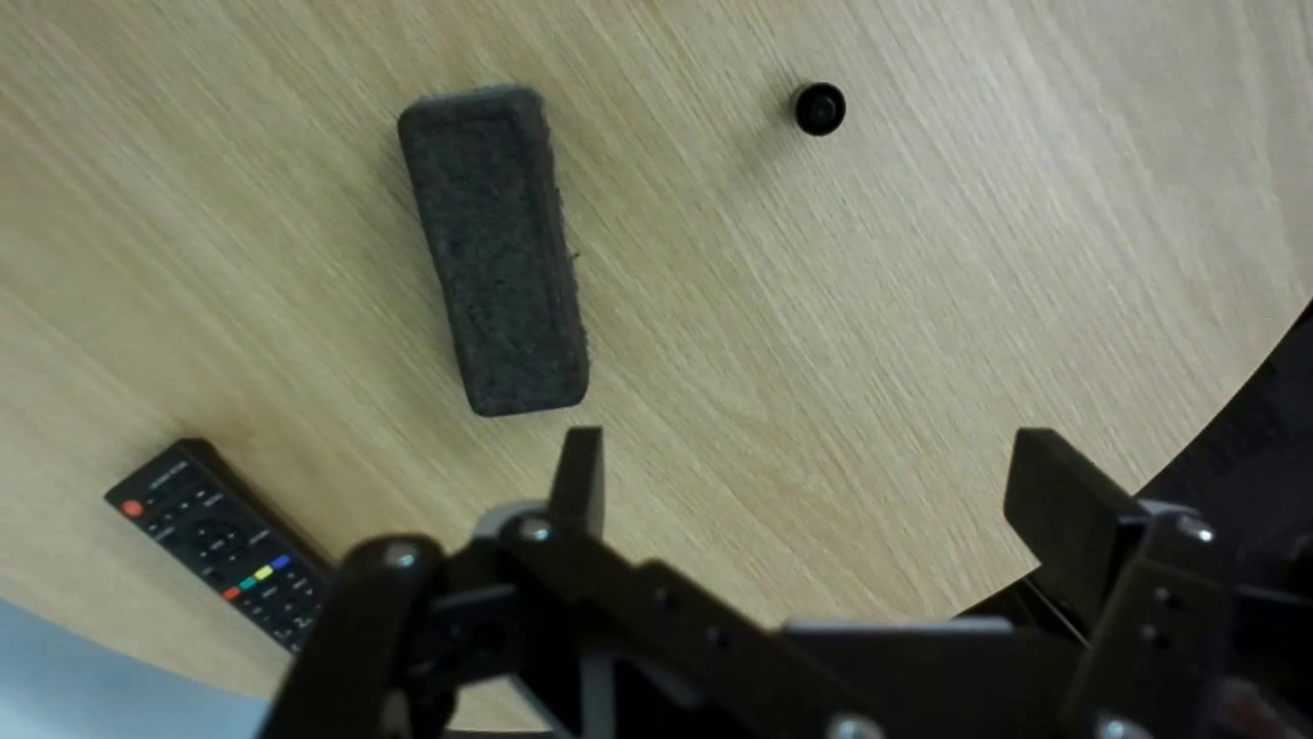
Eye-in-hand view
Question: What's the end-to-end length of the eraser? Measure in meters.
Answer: 0.127 m or so.

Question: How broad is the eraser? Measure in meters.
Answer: Looks like 0.051 m.

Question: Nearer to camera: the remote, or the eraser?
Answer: That's the eraser.

